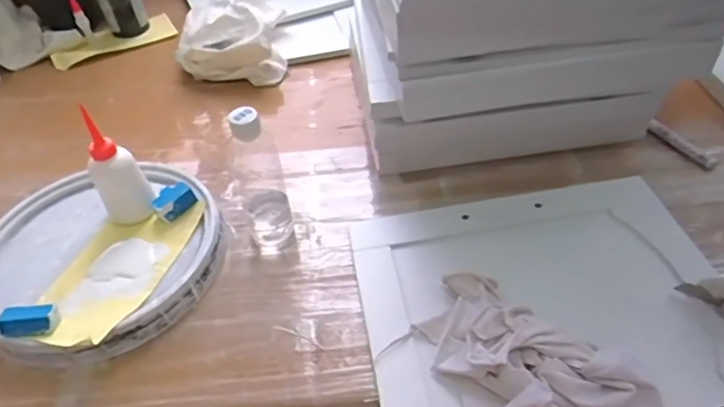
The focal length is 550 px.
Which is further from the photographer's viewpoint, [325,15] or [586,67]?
[325,15]

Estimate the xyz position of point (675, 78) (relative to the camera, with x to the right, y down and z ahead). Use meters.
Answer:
(0.398, -0.159, 0.703)

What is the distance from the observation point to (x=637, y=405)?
1.584 feet

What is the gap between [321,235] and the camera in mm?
700

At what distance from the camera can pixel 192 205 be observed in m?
0.722

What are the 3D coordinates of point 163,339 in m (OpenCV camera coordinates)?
(-0.220, 0.150, 0.613)

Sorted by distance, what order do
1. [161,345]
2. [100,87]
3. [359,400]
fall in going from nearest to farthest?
[359,400], [161,345], [100,87]

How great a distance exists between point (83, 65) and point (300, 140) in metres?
0.519

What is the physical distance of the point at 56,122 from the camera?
93.9cm

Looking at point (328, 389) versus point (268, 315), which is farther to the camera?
point (268, 315)

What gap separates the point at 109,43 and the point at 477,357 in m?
0.977

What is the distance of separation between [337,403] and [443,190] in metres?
0.319

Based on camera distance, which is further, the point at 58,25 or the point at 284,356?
the point at 58,25

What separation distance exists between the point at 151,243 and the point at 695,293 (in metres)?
0.619

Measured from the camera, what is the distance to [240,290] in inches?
25.78

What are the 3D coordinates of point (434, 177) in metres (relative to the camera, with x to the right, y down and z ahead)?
(0.099, -0.036, 0.761)

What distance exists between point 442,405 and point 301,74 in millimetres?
643

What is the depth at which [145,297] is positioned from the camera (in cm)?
62.2

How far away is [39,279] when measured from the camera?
654 mm

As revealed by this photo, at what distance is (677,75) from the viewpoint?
2.300ft

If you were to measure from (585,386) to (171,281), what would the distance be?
44.9 centimetres

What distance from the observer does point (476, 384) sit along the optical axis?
0.525 meters

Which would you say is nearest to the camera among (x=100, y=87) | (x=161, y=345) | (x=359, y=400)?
(x=359, y=400)
